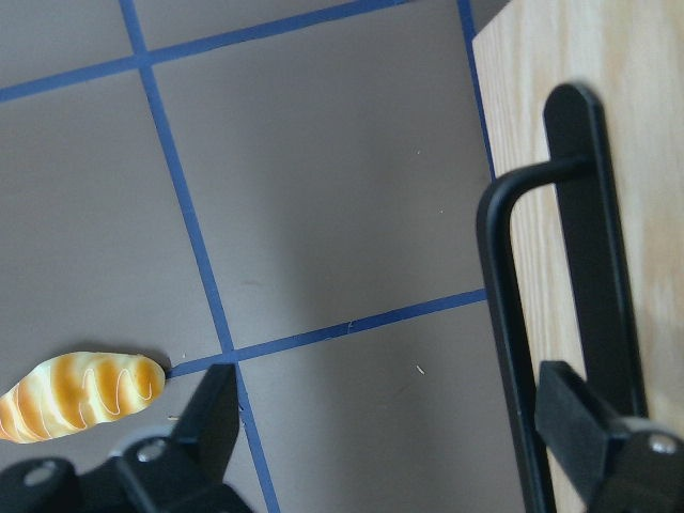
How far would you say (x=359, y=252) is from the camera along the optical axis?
1.260ft

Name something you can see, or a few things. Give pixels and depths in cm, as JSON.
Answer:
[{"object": "bread roll", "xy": [75, 394], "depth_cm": 35.8}, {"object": "bar handle", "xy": [502, 322], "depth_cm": 15.8}]

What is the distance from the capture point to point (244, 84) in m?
0.36

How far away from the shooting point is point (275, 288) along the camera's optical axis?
0.39 meters

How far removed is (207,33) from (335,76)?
0.10 meters

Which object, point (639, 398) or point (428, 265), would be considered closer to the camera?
point (639, 398)

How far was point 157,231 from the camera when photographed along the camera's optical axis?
0.38 meters

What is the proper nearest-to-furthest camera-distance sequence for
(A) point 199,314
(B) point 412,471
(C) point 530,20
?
1. (C) point 530,20
2. (A) point 199,314
3. (B) point 412,471

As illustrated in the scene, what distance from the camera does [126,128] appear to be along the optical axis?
36.4 cm

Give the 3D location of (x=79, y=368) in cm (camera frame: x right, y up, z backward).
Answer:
(-19.7, -8.2, -36.3)

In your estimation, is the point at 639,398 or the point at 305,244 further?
the point at 305,244

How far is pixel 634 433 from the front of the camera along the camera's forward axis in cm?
10.7

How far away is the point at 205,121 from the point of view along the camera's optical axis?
0.36 metres

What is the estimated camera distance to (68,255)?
0.38 metres

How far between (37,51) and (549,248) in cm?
36.7

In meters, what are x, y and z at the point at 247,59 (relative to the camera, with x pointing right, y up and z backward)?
(-0.074, 0.141, -0.360)

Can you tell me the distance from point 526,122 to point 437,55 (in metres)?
0.14

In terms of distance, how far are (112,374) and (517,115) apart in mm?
323
